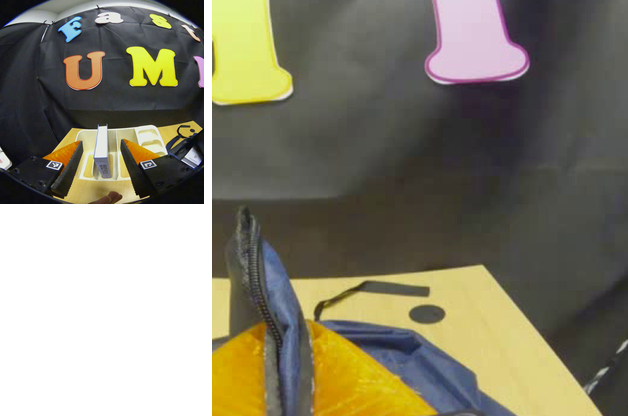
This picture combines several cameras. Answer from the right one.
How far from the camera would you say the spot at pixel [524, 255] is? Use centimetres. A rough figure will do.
72
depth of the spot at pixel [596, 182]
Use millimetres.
658
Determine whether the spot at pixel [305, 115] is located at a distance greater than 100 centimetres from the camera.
Nope
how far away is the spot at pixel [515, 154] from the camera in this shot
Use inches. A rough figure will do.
25
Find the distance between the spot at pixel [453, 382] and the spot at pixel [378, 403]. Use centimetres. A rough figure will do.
32
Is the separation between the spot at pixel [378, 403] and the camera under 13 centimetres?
Yep
